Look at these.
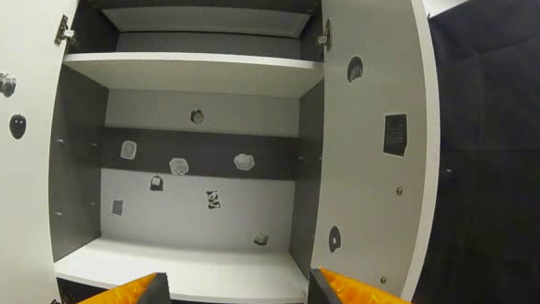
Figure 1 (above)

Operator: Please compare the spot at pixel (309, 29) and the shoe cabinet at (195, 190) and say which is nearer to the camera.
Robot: the spot at pixel (309, 29)
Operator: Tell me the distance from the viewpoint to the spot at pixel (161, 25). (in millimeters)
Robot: 643 millimetres
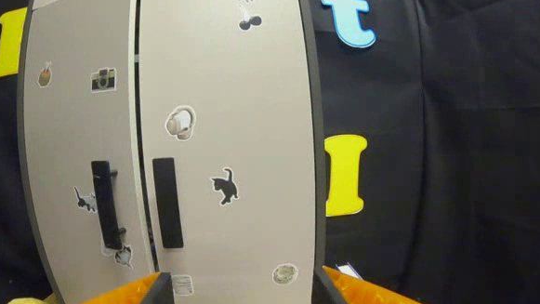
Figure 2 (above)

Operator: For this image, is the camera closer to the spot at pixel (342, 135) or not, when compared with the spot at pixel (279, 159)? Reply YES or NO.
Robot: NO
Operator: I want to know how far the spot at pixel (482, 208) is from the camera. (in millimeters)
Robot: 812 millimetres
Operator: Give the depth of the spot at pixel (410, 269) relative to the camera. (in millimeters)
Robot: 1125 millimetres
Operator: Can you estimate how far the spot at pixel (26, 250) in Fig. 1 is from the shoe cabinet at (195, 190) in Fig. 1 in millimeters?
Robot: 442 millimetres
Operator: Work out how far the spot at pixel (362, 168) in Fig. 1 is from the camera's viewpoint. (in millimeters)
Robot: 331 millimetres
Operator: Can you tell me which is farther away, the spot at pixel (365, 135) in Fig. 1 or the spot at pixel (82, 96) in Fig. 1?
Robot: the spot at pixel (82, 96) in Fig. 1
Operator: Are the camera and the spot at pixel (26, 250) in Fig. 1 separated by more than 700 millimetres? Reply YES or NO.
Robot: NO
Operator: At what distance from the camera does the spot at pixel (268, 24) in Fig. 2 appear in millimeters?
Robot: 425 millimetres
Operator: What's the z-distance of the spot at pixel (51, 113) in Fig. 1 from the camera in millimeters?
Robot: 398 millimetres
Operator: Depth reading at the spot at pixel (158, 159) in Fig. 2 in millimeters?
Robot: 396 millimetres
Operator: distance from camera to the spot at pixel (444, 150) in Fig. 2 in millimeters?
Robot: 1001 millimetres
